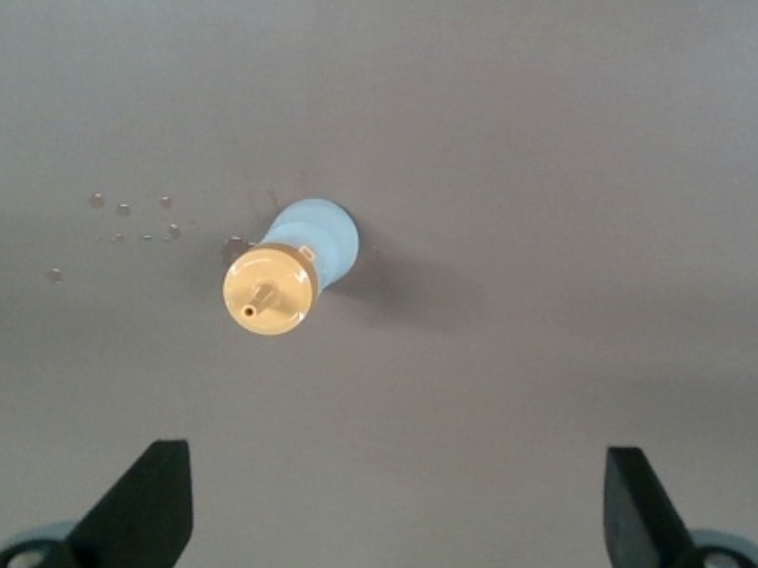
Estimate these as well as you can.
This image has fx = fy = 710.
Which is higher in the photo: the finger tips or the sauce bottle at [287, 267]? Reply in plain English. In the photo, the sauce bottle at [287, 267] appears higher than the finger tips.
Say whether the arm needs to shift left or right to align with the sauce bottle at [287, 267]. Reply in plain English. That's left.
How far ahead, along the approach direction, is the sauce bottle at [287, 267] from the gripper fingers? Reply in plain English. Around 249 mm forward.
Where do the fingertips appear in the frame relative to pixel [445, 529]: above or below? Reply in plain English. In the frame, the fingertips are above pixel [445, 529].
